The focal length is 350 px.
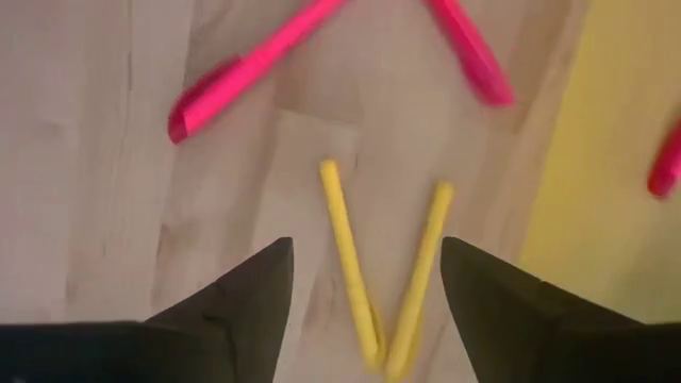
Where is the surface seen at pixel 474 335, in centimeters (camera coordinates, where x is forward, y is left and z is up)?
(8.6, -3.4, -3.6)

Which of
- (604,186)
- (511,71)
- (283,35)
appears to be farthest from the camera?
(604,186)

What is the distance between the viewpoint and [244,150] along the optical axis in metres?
0.187

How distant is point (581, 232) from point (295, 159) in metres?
0.188

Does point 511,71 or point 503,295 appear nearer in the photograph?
point 503,295

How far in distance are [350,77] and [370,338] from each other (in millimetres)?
160

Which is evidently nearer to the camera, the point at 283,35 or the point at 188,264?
the point at 283,35

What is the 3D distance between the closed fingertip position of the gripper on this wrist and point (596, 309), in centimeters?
5.9

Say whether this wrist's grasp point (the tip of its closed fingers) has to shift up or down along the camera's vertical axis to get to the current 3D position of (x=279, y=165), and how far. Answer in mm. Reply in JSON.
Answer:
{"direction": "up", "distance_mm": 34}

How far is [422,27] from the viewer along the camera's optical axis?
0.180 metres

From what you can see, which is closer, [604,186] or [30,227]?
[30,227]

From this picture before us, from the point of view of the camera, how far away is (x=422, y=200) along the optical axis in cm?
20.4

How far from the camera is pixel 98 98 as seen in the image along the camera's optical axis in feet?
0.571

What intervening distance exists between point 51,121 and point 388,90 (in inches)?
6.93

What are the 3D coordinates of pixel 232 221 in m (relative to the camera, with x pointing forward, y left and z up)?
(0.197, 0.060, -0.016)

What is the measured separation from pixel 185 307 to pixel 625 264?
27.7cm

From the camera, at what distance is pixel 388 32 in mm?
179

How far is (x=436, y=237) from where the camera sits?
207 mm

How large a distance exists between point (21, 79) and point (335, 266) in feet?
0.621

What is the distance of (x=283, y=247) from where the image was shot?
0.316 feet

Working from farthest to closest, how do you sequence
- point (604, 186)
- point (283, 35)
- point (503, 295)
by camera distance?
point (604, 186), point (283, 35), point (503, 295)

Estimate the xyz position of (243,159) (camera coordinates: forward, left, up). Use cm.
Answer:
(18.8, 5.2, 1.9)

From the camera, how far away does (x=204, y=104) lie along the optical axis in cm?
17.0

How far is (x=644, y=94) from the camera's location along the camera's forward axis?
0.199 metres

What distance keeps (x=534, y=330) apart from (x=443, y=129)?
5.74 inches

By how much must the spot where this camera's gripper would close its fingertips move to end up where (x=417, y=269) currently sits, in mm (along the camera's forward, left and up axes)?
(102, -39, -28)

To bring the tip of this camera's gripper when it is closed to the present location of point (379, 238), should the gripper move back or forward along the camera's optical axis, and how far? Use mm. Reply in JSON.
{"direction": "forward", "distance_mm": 98}
